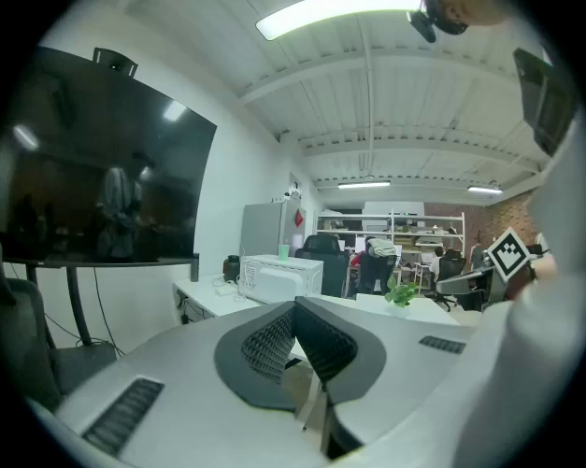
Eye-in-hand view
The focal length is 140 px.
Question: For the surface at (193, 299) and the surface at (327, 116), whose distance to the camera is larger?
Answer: The surface at (327, 116)

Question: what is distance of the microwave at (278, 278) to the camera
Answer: 0.70 m

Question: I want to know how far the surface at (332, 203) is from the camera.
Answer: 4.62 m

